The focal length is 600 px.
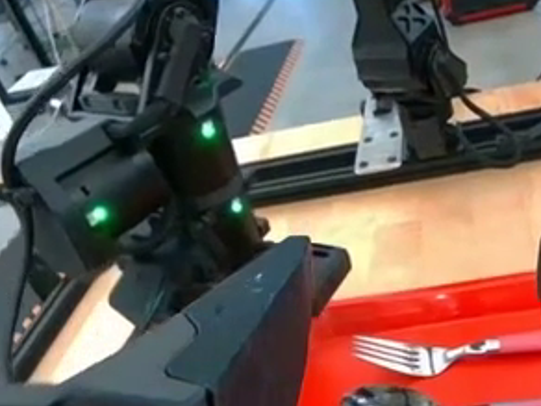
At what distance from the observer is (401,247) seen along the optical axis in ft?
1.747

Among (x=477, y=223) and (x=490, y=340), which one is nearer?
(x=490, y=340)

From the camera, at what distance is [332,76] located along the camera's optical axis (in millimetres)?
3307

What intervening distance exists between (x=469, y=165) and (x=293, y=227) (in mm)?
190

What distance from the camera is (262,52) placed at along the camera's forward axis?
13.283 ft

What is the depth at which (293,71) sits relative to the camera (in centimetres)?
355.8

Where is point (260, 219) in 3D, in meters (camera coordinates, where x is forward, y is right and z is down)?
(0.433, -0.005, 0.011)

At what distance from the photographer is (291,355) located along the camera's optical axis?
0.094m

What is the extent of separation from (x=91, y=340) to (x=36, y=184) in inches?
11.54

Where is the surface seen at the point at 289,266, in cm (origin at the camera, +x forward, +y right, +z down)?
(9.3, 0.3, 1.0)

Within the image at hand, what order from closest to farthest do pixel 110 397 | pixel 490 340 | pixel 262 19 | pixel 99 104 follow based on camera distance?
1. pixel 110 397
2. pixel 99 104
3. pixel 490 340
4. pixel 262 19

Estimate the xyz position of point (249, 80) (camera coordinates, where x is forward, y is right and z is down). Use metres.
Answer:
(3.684, -0.118, -0.746)

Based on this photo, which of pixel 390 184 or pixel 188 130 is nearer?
pixel 188 130

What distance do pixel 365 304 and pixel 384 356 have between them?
0.147ft

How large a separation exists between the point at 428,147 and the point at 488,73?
2.334 meters

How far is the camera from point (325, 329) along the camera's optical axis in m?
0.475

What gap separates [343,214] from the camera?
0.606 m

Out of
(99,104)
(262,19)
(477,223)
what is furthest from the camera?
(262,19)

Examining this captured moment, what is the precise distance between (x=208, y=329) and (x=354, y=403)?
0.334 meters

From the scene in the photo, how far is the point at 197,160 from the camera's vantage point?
1.224 feet

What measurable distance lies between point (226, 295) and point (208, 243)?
0.310m

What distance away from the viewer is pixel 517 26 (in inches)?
119.57
